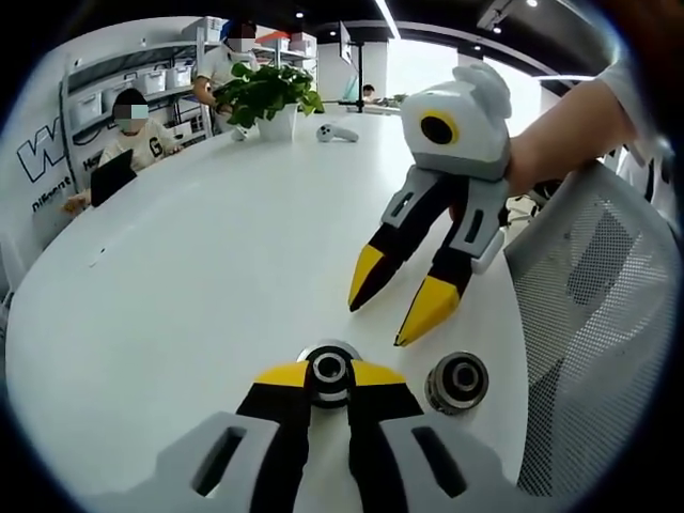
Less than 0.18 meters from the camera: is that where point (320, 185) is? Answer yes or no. no
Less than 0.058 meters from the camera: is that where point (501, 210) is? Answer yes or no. no
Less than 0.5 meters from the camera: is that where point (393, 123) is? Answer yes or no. no
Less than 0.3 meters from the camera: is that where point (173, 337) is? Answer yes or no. yes
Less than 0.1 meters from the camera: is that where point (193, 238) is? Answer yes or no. no
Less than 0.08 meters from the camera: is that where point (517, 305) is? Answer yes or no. no
